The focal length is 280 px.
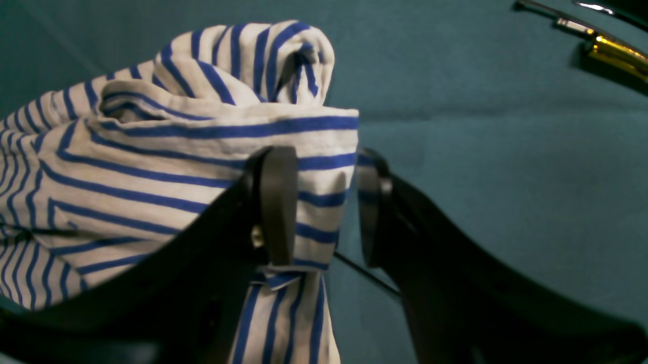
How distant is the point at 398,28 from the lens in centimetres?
17.1

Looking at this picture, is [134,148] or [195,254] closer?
[195,254]

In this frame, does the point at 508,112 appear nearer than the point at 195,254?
No

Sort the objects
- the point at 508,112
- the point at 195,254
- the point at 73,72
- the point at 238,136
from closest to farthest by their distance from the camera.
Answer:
the point at 195,254
the point at 238,136
the point at 508,112
the point at 73,72

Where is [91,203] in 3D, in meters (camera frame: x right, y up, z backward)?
(-0.124, -0.011, -0.147)

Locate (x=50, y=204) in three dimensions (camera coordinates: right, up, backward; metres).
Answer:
(-0.152, -0.012, -0.151)

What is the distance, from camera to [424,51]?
0.169 meters

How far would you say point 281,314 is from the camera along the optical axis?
15.6cm

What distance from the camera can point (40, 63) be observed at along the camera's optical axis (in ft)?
0.715

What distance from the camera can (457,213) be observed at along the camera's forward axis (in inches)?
6.62

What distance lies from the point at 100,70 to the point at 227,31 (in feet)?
0.409

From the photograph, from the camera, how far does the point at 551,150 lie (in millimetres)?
159

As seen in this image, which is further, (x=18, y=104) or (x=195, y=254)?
(x=18, y=104)

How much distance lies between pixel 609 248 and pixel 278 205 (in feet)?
0.628

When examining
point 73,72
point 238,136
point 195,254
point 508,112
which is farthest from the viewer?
point 73,72

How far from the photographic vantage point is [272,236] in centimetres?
8.9

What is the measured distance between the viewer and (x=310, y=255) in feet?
0.397

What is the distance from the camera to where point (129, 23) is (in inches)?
7.98

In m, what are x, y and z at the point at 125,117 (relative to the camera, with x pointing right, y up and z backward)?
(-0.104, 0.034, -0.143)

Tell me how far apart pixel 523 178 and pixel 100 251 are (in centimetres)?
25.2

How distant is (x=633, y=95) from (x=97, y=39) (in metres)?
0.354

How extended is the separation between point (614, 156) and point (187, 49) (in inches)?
9.72

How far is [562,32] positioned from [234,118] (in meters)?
0.187
